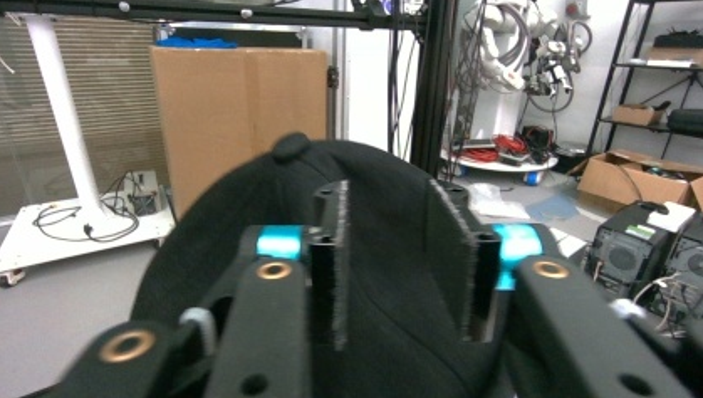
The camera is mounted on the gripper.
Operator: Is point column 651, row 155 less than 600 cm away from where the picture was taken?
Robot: Yes
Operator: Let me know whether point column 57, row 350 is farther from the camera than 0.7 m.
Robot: Yes
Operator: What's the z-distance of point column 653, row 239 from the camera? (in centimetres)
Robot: Estimated at 122.5 cm.
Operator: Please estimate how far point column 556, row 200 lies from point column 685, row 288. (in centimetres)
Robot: It's about 124.0 cm.
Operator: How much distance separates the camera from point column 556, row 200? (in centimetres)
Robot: Close to 247.7 cm.
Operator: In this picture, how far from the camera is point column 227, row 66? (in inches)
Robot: 60.3 in or so.
